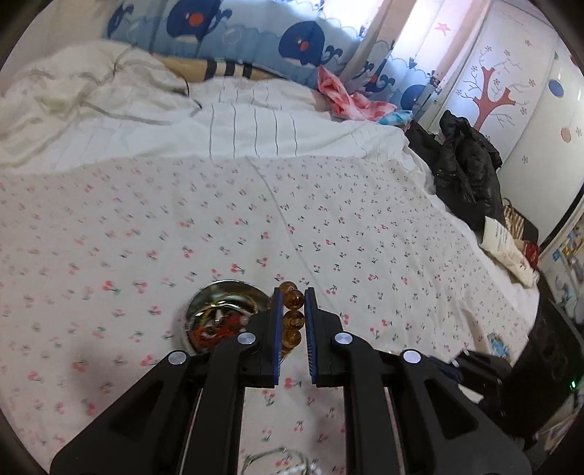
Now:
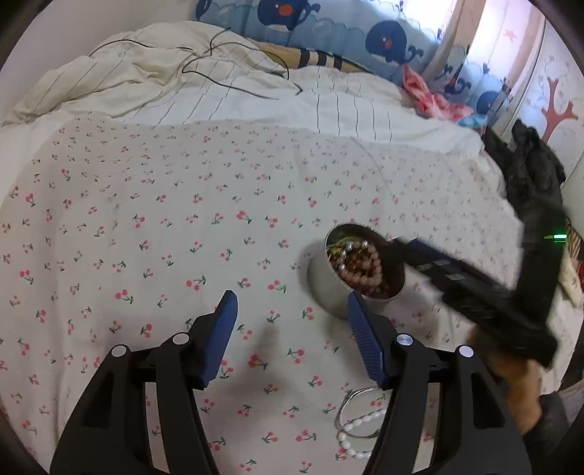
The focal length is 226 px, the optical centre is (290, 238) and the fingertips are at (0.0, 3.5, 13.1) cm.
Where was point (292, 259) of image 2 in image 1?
[164, 328]
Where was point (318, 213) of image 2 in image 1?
[193, 265]
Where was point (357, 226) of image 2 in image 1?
[228, 282]
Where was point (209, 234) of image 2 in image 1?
[80, 311]
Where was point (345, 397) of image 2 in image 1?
[244, 462]
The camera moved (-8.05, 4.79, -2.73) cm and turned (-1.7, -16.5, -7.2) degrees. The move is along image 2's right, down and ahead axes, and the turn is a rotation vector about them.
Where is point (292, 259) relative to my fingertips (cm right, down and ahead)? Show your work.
In image 1: (164, 328)
Lens distortion: too large to triangulate
Depth by eye ≈ 24.7 cm
Right of the camera = (x − centre x) × depth / focal length = (292 − 290) × 24.7 / 226 = 0.2 cm
Down from the camera = (y − centre y) × depth / focal length = (259 − 238) × 24.7 / 226 = 2.3 cm
From the fingertips = (right, down, depth) − fingertips = (0.2, 2.3, 24.7) − (0.0, 3.5, 13.1) = (0.2, -1.2, 11.6) cm
Between the fingers? no
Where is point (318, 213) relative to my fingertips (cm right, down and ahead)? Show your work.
In image 1: (193, 265)
Lens distortion: too large to triangulate
Depth by eye ≈ 30.1 cm
Right of the camera = (x − centre x) × depth / focal length = (318 − 290) × 30.1 / 226 = 3.7 cm
Down from the camera = (y − centre y) × depth / focal length = (213 − 238) × 30.1 / 226 = -3.3 cm
From the fingertips = (right, down, depth) − fingertips = (3.7, -3.3, 30.1) − (0.0, 3.5, 13.1) = (3.7, -6.8, 17.0) cm
Between the fingers? no
